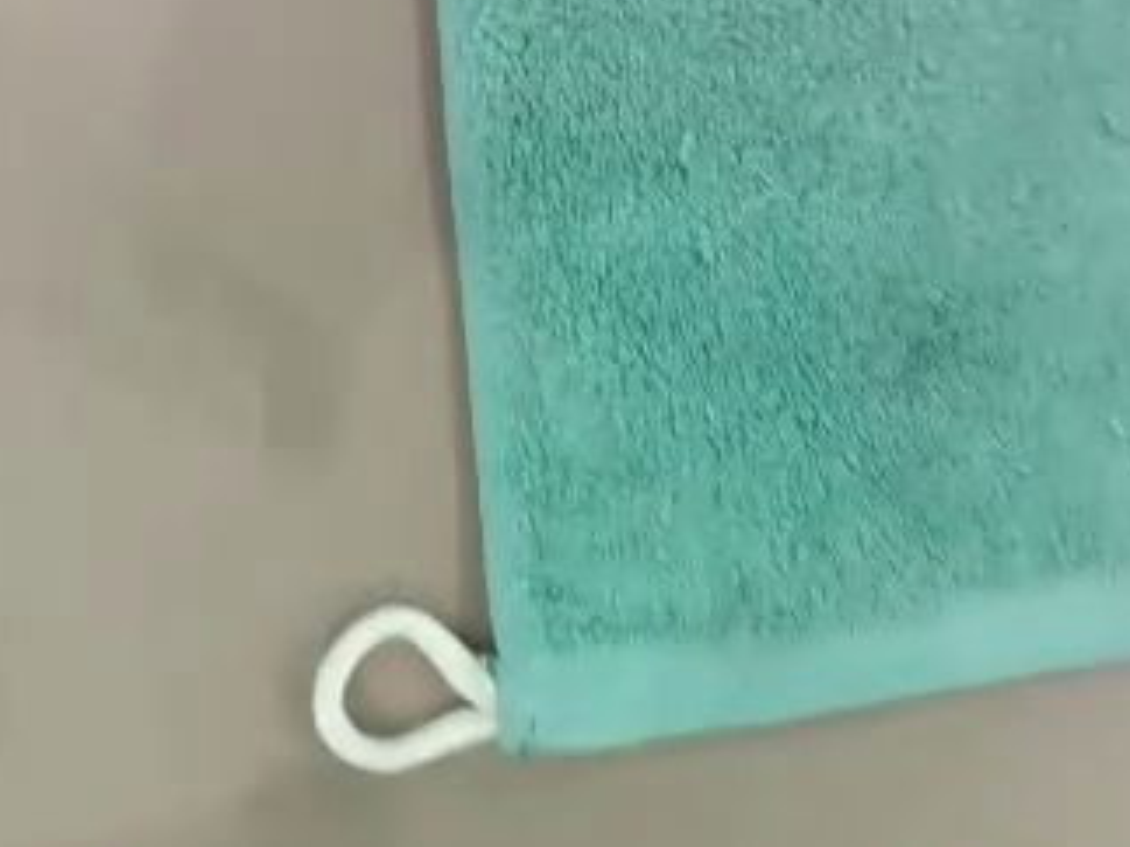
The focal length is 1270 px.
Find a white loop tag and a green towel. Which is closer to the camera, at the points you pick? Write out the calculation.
White loop tag: at (467, 726), depth ≈ 21.0 cm
Green towel: at (1026, 155), depth ≈ 19.0 cm
Compare the depths: 19.0 < 21.0
Answer: green towel
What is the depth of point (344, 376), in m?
0.190
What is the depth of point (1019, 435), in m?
0.205
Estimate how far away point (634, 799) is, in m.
0.219
